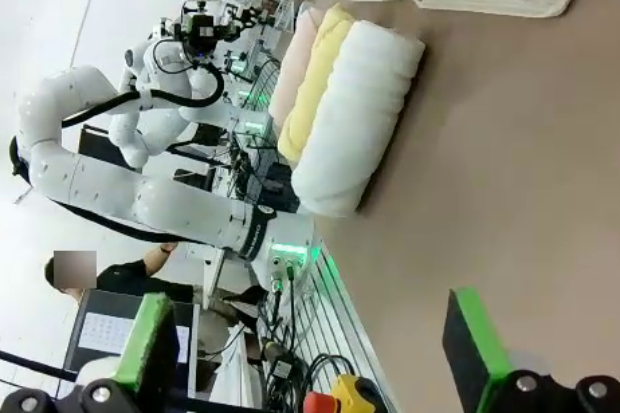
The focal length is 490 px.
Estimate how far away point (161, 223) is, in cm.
96.3
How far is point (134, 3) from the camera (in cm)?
432.4
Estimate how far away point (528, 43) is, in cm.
33.9
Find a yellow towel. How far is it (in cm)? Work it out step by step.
Location: (332, 23)
Edges: (285, 155), (342, 9)
Span in the image = sqrt((342 - 285)**2 + (155 - 9)**2) = 157 px
True span ~ 21.4 cm
Distance = focal length * true span / span in the image = 490 * 21.4 / 157 = 66.8 cm
